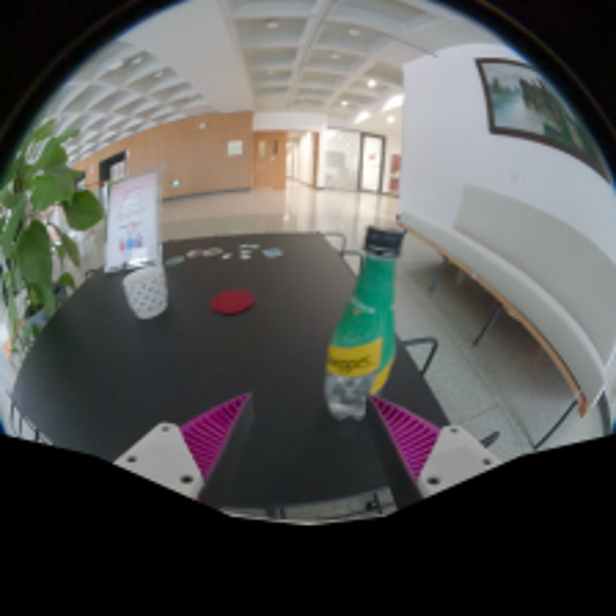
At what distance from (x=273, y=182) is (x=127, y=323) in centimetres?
694.1

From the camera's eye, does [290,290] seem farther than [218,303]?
Yes

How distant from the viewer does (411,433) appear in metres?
0.099

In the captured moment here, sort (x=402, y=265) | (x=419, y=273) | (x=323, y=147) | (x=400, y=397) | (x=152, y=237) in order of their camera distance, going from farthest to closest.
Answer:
(x=323, y=147) > (x=402, y=265) > (x=419, y=273) > (x=152, y=237) > (x=400, y=397)

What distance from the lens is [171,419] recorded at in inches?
9.23

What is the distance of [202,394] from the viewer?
0.275 metres

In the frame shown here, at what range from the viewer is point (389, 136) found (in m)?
5.322

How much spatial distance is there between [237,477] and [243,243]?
2.486ft

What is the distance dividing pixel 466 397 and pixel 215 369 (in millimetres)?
830

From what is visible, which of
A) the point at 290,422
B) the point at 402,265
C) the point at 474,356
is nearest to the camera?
the point at 290,422

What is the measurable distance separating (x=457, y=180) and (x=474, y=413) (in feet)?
7.798

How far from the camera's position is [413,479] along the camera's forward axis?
63 millimetres

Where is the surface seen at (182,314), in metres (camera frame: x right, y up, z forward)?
(-0.244, -0.015, 0.425)

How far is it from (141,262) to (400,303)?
1229mm

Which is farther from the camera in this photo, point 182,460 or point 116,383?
point 116,383

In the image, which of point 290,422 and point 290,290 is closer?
point 290,422

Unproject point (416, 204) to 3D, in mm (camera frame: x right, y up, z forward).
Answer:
(1492, 1409, 2856)

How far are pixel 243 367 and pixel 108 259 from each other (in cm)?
68.9

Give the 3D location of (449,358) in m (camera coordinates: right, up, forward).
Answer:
(0.593, -0.216, 0.868)

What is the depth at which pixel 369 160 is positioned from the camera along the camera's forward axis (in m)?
5.899

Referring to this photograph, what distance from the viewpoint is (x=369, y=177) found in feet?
20.110

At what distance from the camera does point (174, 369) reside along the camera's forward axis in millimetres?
305

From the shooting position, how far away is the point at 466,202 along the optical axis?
169.8cm
